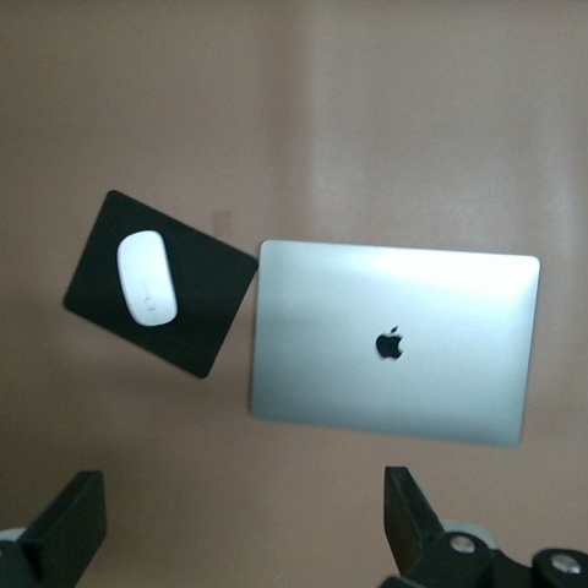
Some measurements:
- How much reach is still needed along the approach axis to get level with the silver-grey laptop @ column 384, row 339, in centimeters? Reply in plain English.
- The silver-grey laptop @ column 384, row 339 lies ahead of the gripper tips, along the gripper axis, by 37.0 cm.
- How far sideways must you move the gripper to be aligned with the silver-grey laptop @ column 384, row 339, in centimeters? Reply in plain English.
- The horizontal offset in the image from the tool tip to the silver-grey laptop @ column 384, row 339 is 13.0 cm to the right.
